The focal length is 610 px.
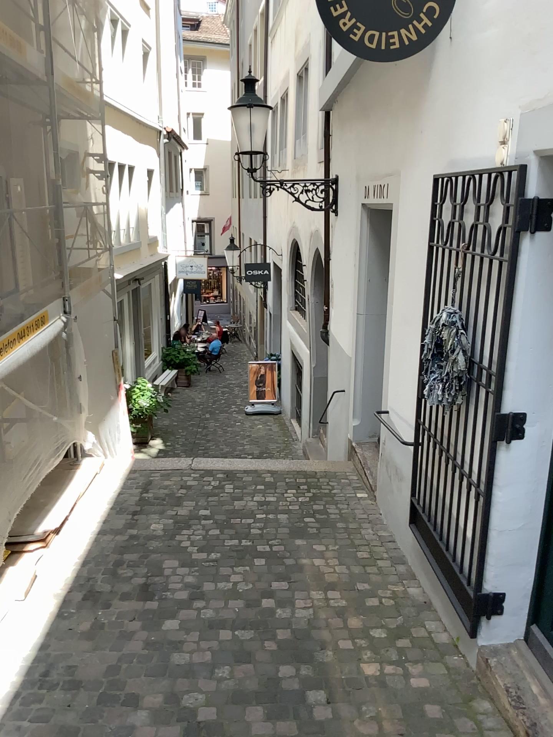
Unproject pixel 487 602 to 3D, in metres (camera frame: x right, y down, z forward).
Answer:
(0.95, 1.07, 2.80)

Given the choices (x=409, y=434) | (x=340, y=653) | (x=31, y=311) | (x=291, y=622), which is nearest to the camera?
(x=340, y=653)

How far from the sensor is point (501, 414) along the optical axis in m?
2.54

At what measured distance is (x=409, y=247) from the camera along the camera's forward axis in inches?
153

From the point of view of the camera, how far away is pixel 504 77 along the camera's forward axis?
8.08 feet

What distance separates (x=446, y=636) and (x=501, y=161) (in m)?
2.28

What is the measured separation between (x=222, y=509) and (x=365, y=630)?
197 centimetres

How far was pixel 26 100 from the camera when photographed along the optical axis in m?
4.25

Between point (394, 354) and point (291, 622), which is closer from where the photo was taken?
point (291, 622)

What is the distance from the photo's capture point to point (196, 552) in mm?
4125

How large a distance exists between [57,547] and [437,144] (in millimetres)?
3476

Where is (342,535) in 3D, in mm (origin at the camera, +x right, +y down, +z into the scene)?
(466, 1213, 4406)

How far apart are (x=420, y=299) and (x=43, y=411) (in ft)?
9.35

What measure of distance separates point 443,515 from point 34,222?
11.3 ft

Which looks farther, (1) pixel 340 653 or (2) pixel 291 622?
(2) pixel 291 622

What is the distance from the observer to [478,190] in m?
2.72

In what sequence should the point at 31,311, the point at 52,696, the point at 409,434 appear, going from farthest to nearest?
the point at 31,311, the point at 409,434, the point at 52,696

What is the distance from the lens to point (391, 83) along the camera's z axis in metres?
4.17

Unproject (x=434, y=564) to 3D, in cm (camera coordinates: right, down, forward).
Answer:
(89, 112, 349)

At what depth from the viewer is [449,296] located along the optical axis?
119 inches

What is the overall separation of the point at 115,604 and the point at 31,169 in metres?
3.00

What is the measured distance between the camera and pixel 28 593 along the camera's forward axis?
3527 millimetres

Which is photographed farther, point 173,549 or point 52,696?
point 173,549
